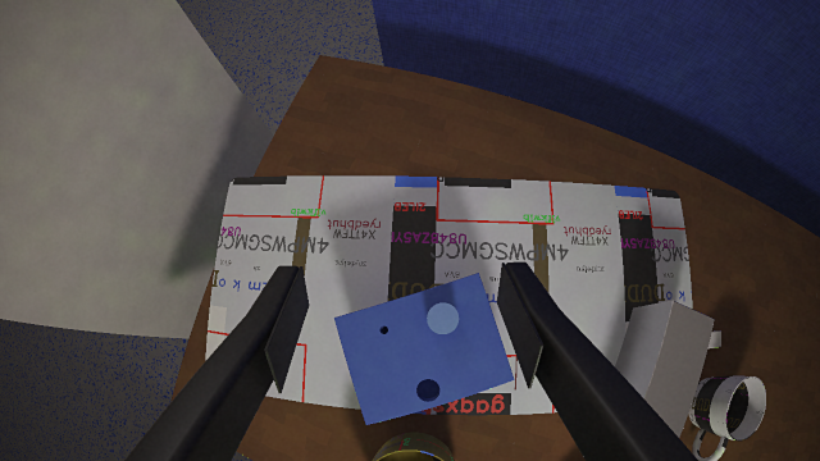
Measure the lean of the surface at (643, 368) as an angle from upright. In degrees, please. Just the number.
0
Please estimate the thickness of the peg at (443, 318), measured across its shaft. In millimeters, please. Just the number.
24
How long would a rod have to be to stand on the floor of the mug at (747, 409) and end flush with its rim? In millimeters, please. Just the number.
72
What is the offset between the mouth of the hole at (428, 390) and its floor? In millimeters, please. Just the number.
16
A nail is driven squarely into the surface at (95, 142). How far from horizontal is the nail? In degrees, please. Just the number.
0
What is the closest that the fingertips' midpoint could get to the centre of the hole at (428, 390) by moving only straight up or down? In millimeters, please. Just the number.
62
